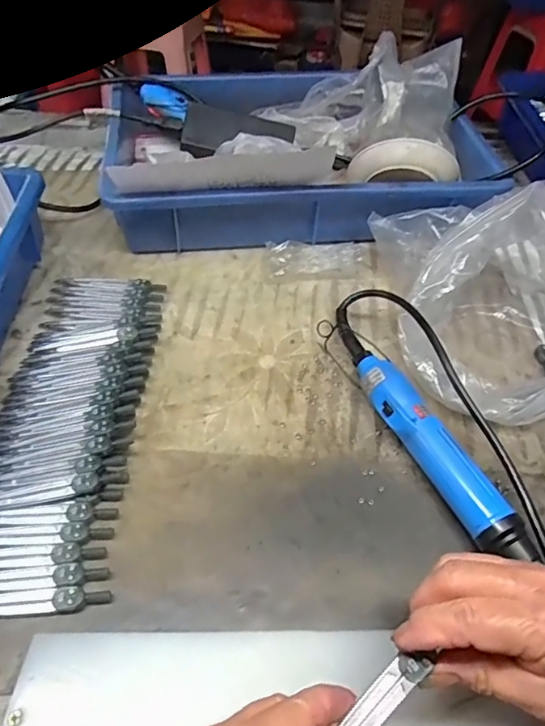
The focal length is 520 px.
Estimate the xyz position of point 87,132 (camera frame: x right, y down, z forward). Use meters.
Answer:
(-0.259, -0.324, 0.730)

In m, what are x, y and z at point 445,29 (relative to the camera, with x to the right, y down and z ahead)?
(0.628, -1.213, 1.894)

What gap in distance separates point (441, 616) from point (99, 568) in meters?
0.219

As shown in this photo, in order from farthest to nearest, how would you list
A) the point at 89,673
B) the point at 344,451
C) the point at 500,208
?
the point at 500,208 → the point at 344,451 → the point at 89,673

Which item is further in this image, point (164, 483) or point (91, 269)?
point (91, 269)

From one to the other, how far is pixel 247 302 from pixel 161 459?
193 millimetres

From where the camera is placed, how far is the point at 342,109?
0.710 meters

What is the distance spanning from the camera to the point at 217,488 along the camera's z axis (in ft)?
1.282

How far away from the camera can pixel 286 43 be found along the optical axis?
7.200 feet

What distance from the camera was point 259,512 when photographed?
378 millimetres

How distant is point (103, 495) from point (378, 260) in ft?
1.214

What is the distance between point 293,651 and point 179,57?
1636 millimetres

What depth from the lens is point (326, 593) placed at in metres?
0.339

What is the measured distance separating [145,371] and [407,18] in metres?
1.698

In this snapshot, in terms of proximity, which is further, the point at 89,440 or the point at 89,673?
the point at 89,440

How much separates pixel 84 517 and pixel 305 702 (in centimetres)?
20.4

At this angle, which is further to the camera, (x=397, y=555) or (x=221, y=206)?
(x=221, y=206)

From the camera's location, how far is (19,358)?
0.457 metres

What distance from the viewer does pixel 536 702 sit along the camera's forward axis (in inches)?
8.92

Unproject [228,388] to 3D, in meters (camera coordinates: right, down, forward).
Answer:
(-0.038, 0.022, 0.453)

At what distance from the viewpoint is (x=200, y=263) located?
0.561 metres

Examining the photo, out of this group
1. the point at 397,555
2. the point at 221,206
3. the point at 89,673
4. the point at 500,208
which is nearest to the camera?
the point at 89,673

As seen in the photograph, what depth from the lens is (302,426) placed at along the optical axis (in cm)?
43.1
